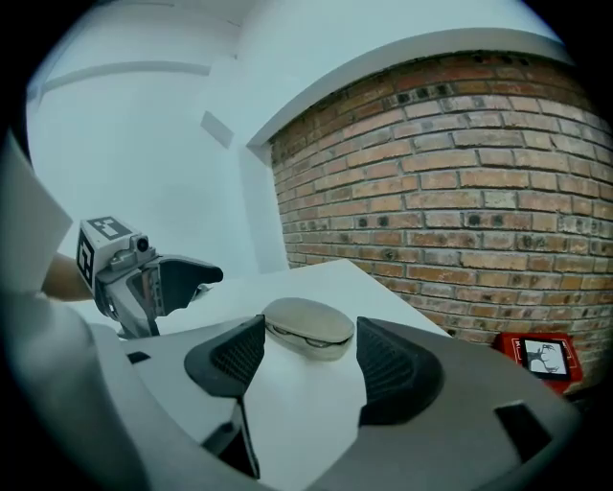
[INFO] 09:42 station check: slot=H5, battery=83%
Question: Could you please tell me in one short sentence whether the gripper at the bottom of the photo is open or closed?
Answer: The gripper is open.

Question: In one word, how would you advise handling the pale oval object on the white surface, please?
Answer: Gently

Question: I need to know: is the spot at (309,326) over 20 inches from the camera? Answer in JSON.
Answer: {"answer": false}

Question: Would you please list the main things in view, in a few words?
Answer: Grippers, pale oval object, white table, brick wall, red box

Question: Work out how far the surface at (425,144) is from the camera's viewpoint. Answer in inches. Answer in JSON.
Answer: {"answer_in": 12.2}

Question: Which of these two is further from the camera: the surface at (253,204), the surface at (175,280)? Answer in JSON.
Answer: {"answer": "surface at (253,204)"}

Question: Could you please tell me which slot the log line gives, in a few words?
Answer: Slot H5

